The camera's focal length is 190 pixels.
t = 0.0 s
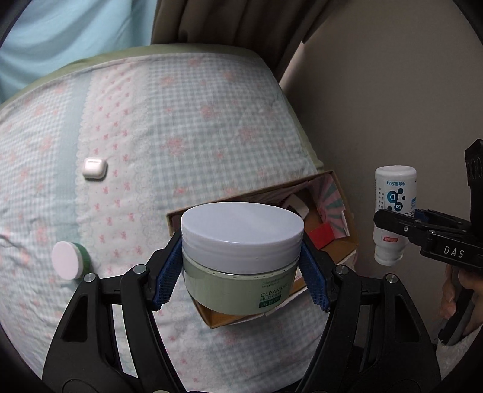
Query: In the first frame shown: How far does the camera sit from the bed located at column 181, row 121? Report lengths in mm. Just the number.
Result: 387
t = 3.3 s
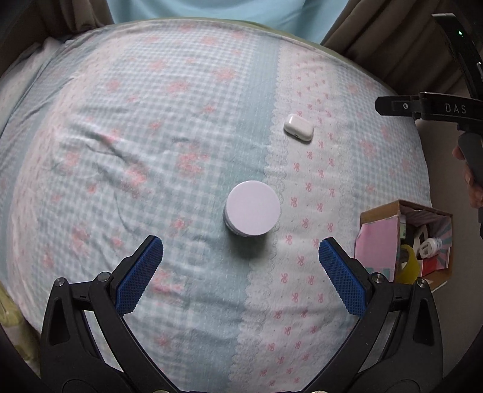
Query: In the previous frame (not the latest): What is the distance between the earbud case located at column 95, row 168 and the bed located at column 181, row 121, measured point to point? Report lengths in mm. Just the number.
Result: 216
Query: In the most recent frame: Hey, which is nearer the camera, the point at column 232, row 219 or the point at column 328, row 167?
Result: point at column 232, row 219
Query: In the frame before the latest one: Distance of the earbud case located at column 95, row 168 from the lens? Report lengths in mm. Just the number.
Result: 282
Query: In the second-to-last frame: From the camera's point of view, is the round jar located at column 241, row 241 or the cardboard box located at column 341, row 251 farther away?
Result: cardboard box
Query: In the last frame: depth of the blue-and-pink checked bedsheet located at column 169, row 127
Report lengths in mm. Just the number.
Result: 294
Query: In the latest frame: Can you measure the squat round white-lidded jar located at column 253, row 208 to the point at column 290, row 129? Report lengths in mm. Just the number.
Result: 177
